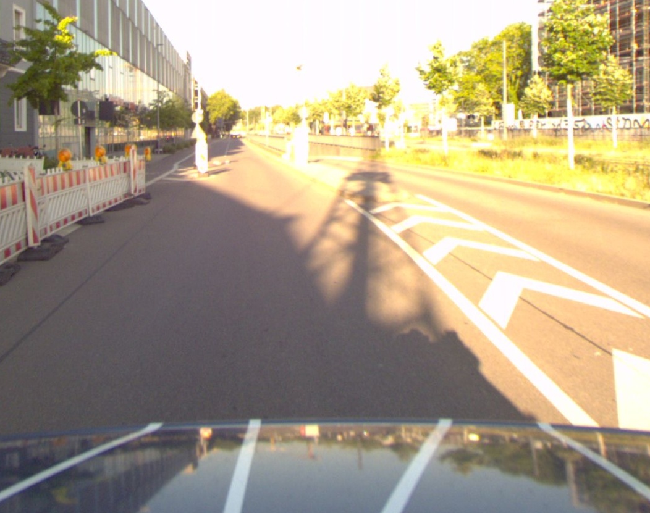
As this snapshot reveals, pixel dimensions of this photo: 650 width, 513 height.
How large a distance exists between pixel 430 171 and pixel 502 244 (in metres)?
14.4

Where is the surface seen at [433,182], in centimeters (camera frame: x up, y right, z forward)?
(236, 326, 1791)

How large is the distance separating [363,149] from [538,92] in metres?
17.3

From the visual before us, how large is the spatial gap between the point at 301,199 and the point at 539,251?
7042mm

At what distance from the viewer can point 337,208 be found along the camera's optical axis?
12.4 m

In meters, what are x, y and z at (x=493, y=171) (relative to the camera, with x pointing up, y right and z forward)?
(2.91, 5.47, 19.26)

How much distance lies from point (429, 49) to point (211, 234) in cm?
2084

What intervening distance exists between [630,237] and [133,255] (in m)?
7.13

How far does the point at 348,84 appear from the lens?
4549cm

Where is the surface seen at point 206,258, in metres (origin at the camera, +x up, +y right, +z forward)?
(-0.02, -1.64, 7.63)

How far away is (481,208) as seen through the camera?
11995 millimetres

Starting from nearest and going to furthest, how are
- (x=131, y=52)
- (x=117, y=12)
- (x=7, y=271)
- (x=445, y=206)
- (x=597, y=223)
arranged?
(x=7, y=271), (x=597, y=223), (x=445, y=206), (x=117, y=12), (x=131, y=52)

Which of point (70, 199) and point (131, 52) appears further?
point (131, 52)

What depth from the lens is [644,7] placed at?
5826cm

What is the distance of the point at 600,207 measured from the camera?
463 inches

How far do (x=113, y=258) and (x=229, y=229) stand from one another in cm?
247

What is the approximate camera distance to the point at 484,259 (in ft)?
24.8

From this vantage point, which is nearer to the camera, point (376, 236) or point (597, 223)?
point (376, 236)

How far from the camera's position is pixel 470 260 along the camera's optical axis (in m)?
7.44

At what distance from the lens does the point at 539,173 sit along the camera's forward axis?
18499mm

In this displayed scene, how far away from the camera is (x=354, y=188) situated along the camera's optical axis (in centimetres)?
1520

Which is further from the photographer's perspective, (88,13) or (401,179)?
(88,13)

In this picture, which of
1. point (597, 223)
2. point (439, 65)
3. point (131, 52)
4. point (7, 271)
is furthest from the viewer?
point (131, 52)
